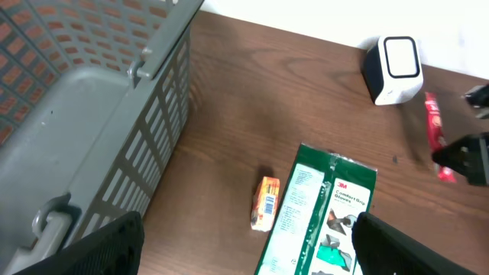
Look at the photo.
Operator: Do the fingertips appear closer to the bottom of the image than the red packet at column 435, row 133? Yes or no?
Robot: yes
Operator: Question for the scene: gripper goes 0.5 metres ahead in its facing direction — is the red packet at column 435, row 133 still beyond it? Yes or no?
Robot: no
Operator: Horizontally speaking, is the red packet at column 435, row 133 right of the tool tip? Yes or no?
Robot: yes
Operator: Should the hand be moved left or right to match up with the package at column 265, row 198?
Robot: right
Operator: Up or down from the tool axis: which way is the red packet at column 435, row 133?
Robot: down
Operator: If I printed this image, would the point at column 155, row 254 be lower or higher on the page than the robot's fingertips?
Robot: lower
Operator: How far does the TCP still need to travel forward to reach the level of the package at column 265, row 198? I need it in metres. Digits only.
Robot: 0.216
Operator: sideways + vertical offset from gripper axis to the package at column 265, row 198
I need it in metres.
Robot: 0.030 right, 0.169 down
